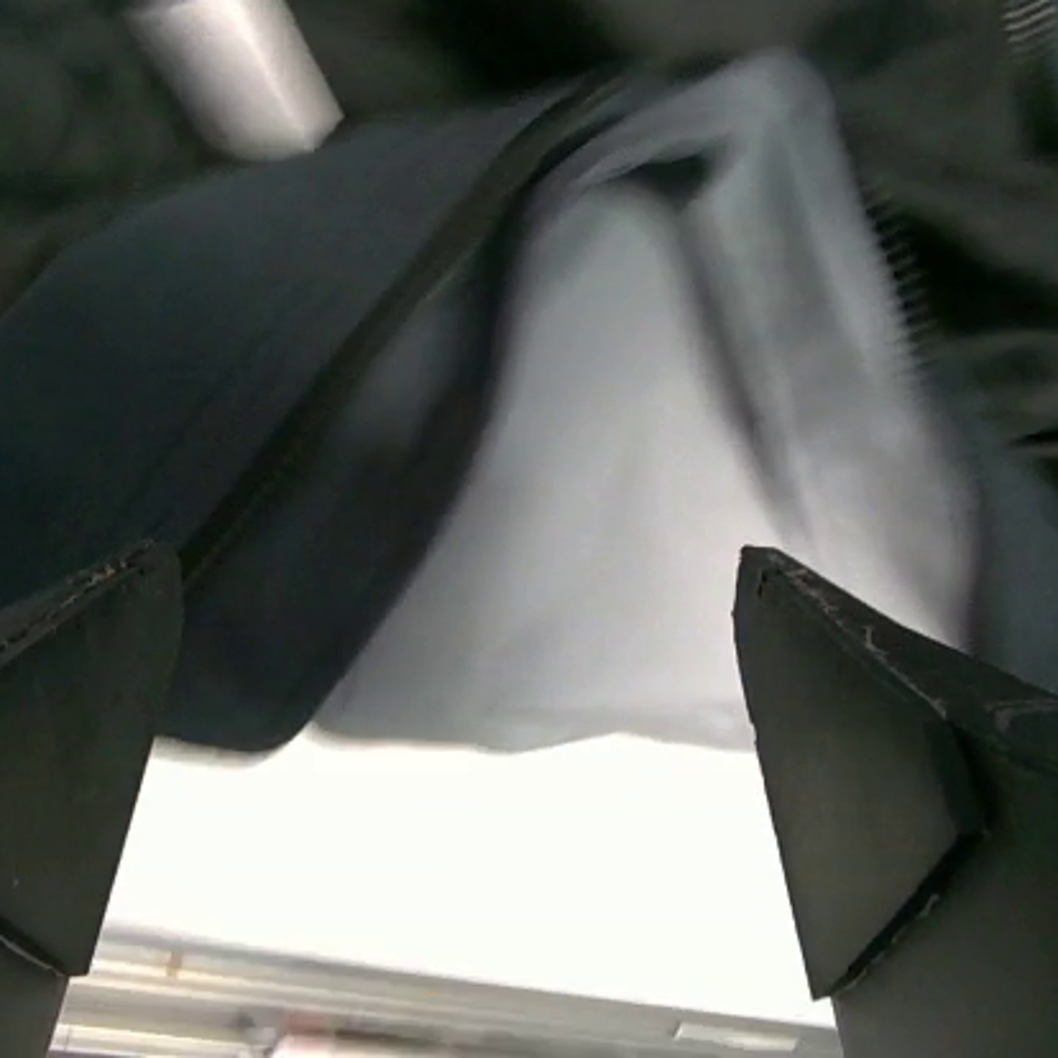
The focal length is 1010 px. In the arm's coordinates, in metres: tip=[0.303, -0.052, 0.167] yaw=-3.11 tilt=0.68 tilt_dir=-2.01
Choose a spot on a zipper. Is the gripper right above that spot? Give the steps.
Zipper: at (550, 136)
Going straight down, the gripper lands at: (366, 463)
Error right in the image: about 0.037 m
Error up in the image: about 0.062 m
Image right, in the arm's axes = (cos(yaw), sin(yaw)) = (cos(-3.11), sin(-3.11)) = (-1.000, -0.032)
Image up, in the arm's axes = (-sin(yaw), cos(yaw)) = (0.032, -1.000)
Move = error right * image right + error up * image up = 0.037 * (-1.000, -0.032) + 0.062 * (0.032, -1.000) = (-0.035, -0.063) m
Goal = tip + move = (0.303, -0.052) + (-0.035, -0.063) = (0.268, -0.115) m
Length of the move = sqrt((-0.035)^2 + (-0.063)^2) = 0.072 m
Lined up (within 0.02 m)? 0.072 >= 0.02, so no
